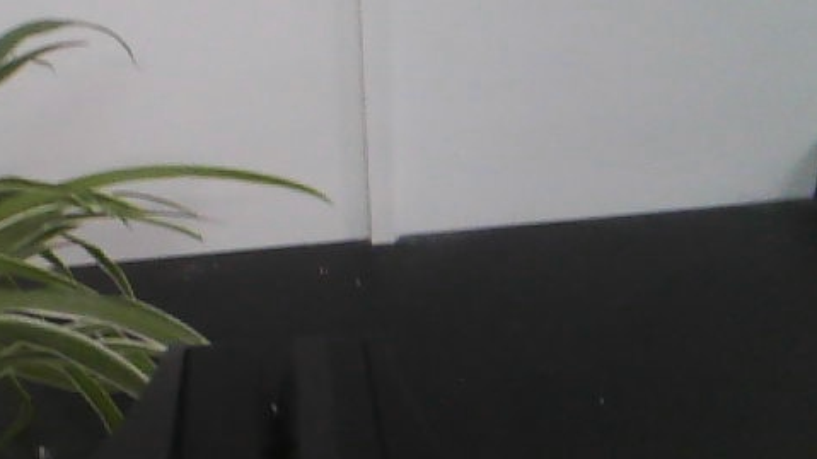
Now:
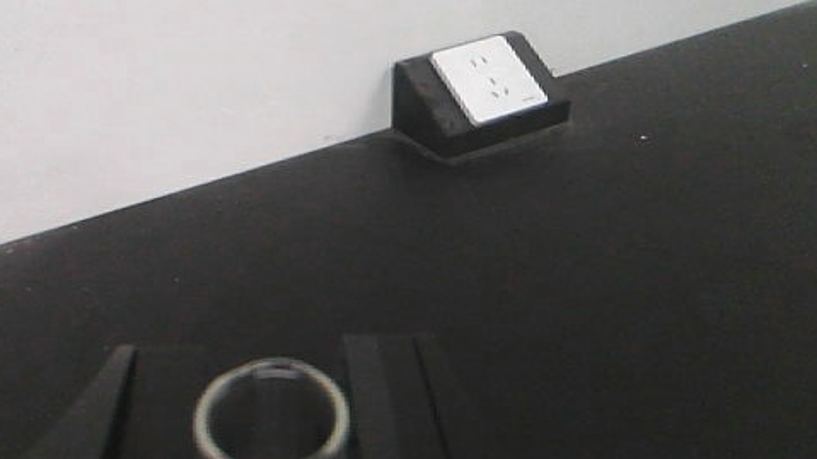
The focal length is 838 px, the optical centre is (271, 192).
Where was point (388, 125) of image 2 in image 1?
[809, 194]
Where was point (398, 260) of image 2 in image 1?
[809, 316]
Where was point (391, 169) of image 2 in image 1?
[810, 236]
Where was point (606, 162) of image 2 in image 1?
out of view
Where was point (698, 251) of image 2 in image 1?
out of view
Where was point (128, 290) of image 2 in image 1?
[536, 288]
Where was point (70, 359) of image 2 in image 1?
[486, 328]
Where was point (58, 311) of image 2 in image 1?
[475, 291]
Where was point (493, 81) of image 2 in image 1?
out of view
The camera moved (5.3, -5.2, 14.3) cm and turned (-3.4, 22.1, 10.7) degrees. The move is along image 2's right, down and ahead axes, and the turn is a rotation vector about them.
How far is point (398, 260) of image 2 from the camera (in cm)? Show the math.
In image 1: (809, 316)
Lens distortion: small
With the camera's turn undone = (809, 316) rotated by (3.4, -22.1, -10.7) degrees = (435, 192)
Parallax in y = 192 - 260 = -68 px
Pixels from centre = 192 - 192 = 0 px
Depth = (focal length × move down - pixels from centre × move ahead) / parallax = (838 × (-5.2) - 0 × 14.3) / (-68) = (-4357.6 - 0) / (-68) = -4357.6 / (-68) = 64.1 cm
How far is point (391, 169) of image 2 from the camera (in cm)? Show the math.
In image 1: (810, 236)
Lens distortion: small
With the camera's turn undone = (810, 236) rotated by (3.4, -22.1, -10.7) degrees = (425, 124)
Parallax in y = 124 - 169 = -45 px
Pixels from centre = 124 - 192 = -68 px
Depth = (focal length × move down - pixels from centre × move ahead) / parallax = (838 × (-5.2) - (-68) × 14.3) / (-45) = (-4357.6 - (-972.4)) / (-45) = -3385.2 / (-45) = 75.2 cm
